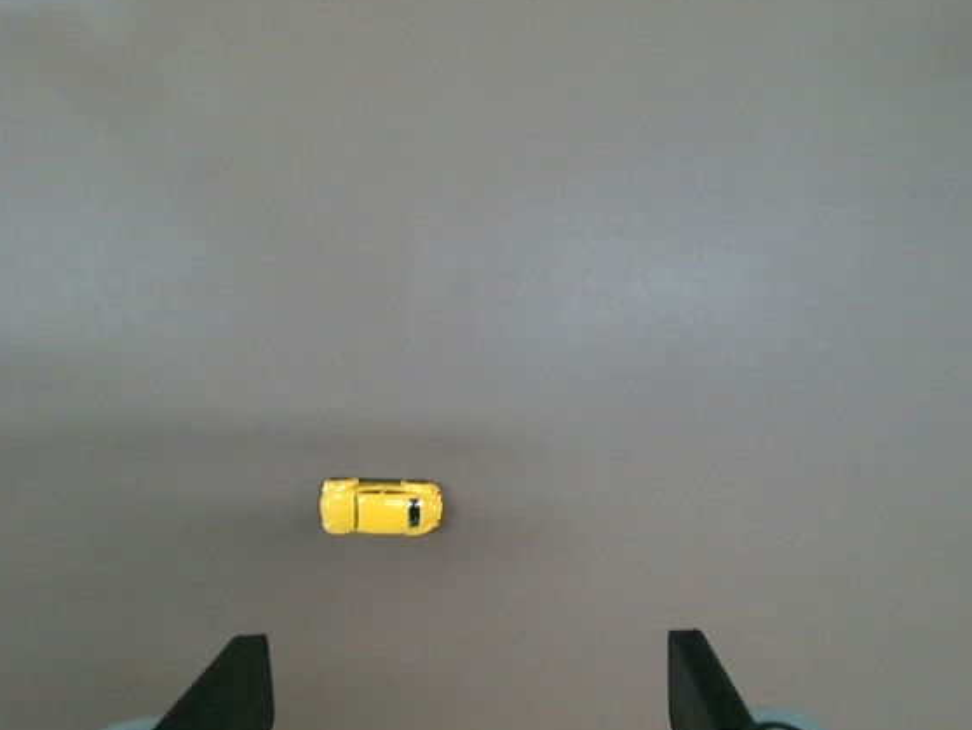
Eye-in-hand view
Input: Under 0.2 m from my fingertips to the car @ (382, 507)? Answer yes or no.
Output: no
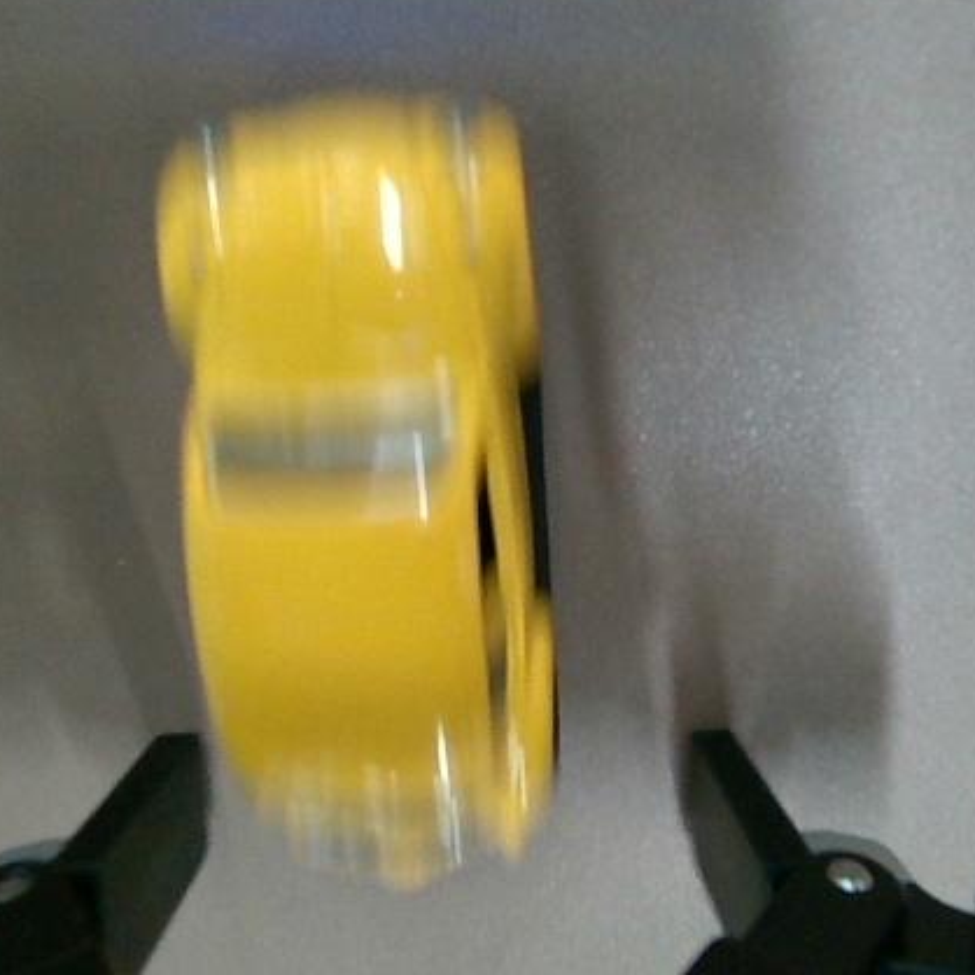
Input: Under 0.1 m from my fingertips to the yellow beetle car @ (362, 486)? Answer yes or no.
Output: yes
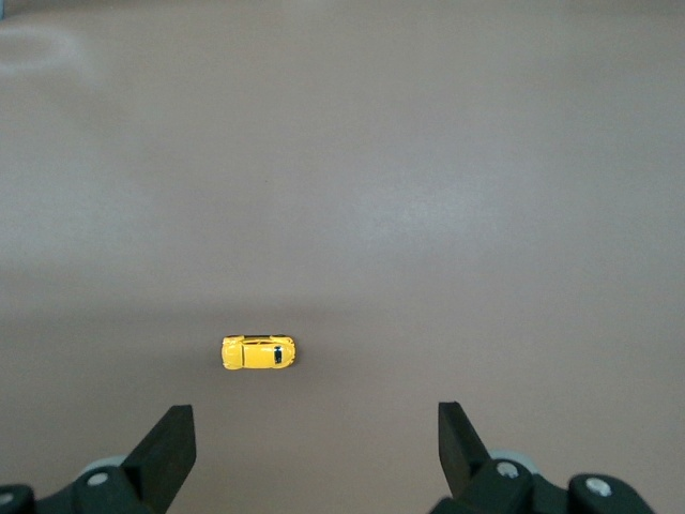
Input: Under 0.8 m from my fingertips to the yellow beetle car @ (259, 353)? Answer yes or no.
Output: yes
